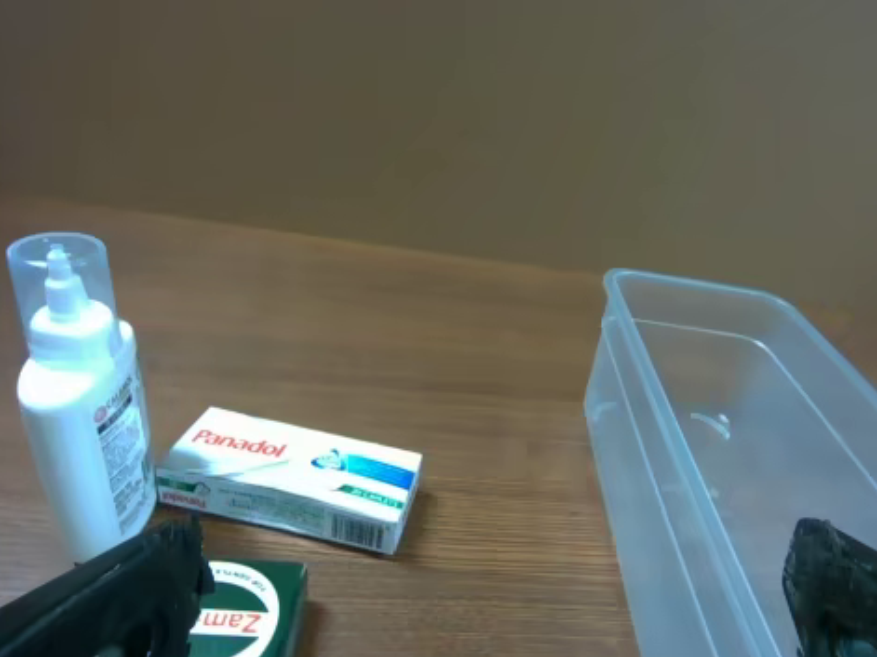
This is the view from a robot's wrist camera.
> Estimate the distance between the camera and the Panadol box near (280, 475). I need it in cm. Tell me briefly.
Looks like 28.8 centimetres.
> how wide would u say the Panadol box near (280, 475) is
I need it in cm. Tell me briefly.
About 5.1 centimetres, judging by the image.
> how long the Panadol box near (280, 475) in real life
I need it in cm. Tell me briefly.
About 11.9 centimetres, I think.
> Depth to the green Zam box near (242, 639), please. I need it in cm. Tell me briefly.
21.9 centimetres from the camera.
